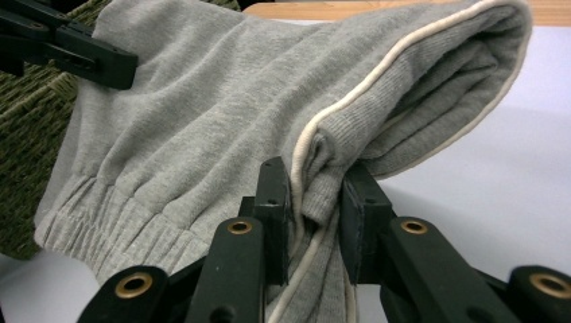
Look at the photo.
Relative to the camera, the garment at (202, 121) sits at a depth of 14 centimetres.
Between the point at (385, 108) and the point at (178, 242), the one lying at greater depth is the point at (178, 242).
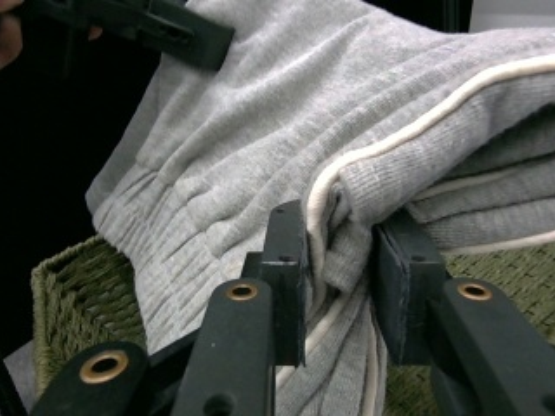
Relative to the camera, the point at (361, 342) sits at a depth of 9 centimetres.
